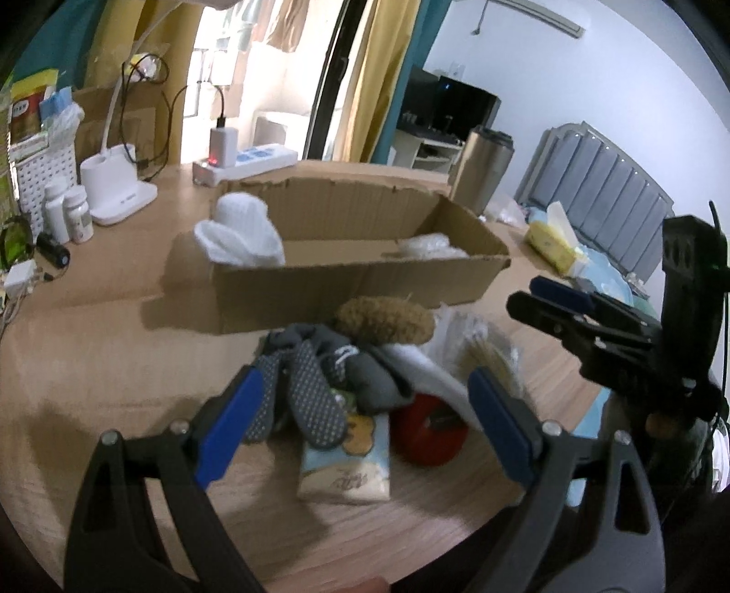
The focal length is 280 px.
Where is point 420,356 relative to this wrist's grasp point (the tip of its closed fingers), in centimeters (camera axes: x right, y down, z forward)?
(3.5, 0.3, 3.4)

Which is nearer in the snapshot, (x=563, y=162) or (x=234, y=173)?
(x=234, y=173)

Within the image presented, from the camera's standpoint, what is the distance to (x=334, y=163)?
20.49 inches

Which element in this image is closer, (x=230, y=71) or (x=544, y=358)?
(x=544, y=358)

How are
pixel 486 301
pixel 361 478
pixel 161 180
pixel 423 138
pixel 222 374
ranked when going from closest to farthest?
pixel 361 478 < pixel 222 374 < pixel 486 301 < pixel 161 180 < pixel 423 138

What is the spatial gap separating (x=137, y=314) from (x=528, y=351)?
36.4 cm

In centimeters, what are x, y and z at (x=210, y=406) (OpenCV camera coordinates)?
(-5.1, 3.8, 7.9)

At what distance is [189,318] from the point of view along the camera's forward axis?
0.183 metres

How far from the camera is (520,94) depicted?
56.18 inches

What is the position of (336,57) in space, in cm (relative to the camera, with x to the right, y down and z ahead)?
(-11.5, -103.7, 89.2)

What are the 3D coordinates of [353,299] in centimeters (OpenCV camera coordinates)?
(-0.6, 0.3, 18.1)

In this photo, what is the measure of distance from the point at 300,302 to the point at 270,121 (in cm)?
249.4

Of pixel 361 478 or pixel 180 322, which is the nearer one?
pixel 361 478

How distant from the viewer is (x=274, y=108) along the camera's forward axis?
206.0cm

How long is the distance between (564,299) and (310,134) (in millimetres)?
1310

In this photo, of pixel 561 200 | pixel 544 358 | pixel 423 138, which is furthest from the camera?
pixel 561 200

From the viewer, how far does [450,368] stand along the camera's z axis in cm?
18.9

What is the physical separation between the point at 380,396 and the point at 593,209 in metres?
2.392

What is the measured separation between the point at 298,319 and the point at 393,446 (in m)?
0.111

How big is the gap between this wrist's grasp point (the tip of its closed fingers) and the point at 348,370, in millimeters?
25

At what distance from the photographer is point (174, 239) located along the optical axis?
0.791 ft

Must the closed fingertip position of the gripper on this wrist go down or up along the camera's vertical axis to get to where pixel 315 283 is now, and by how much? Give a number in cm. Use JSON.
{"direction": "up", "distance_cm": 4.2}

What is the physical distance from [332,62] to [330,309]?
1248mm

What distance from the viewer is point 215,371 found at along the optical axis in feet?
0.528

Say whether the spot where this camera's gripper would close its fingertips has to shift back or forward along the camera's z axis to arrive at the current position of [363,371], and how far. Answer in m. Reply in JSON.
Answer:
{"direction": "forward", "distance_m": 0.021}

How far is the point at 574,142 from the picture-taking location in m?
1.391

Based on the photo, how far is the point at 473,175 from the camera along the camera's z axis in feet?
1.397
